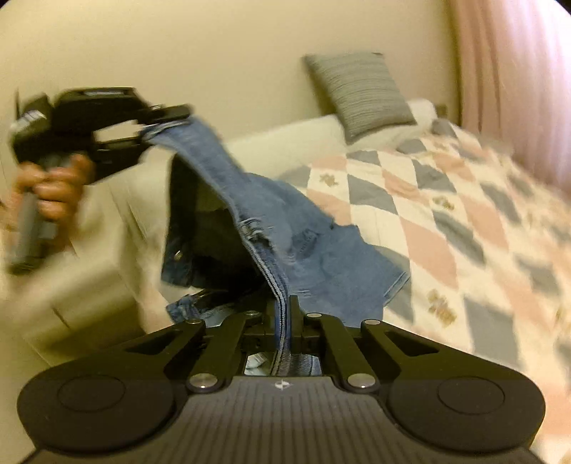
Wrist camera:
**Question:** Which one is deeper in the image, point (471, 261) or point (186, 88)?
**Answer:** Point (186, 88)

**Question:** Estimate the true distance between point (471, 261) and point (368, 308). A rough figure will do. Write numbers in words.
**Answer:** Thirty centimetres

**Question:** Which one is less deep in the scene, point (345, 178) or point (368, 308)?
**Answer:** Point (368, 308)

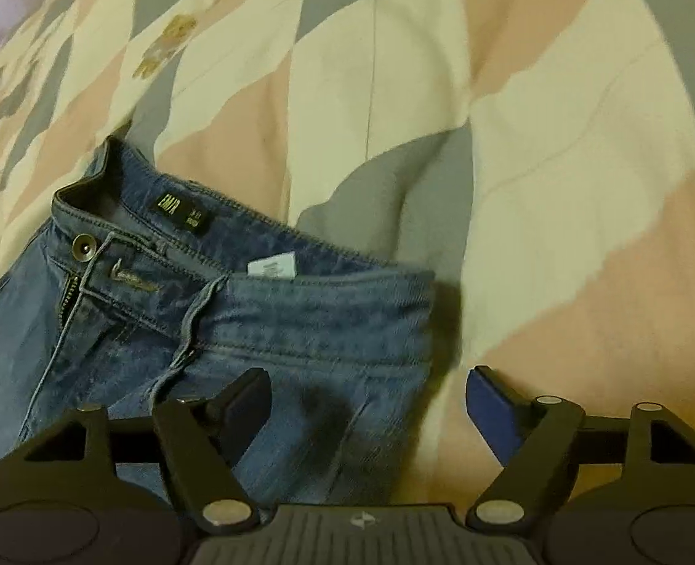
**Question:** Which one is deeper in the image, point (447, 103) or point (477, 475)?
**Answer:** Point (447, 103)

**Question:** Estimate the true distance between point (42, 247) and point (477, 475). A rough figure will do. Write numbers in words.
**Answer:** Thirty-eight centimetres

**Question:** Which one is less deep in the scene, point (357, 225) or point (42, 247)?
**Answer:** Point (357, 225)

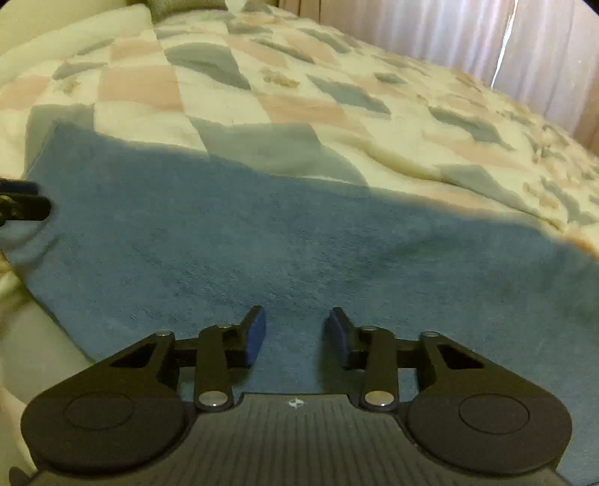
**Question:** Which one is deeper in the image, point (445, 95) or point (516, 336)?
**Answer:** Point (445, 95)

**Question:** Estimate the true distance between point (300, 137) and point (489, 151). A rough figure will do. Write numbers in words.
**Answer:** Thirty-six centimetres

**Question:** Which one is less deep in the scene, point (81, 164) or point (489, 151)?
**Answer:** Point (81, 164)

